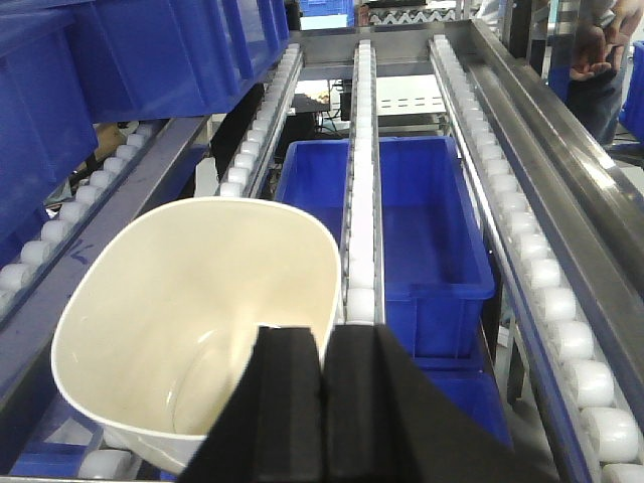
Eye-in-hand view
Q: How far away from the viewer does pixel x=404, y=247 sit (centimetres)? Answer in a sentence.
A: From the lens, pixel x=404, y=247 is about 104.1 centimeters away.
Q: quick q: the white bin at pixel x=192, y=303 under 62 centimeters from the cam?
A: yes
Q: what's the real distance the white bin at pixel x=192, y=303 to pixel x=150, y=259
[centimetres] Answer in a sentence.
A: The distance from the white bin at pixel x=192, y=303 to pixel x=150, y=259 is 5.0 centimeters.
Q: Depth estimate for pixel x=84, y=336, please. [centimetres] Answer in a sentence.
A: The estimated depth of pixel x=84, y=336 from the camera is 25.5 centimeters.
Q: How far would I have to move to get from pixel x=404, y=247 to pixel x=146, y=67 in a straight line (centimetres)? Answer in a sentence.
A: The direct distance between pixel x=404, y=247 and pixel x=146, y=67 works out to 62.2 centimeters.
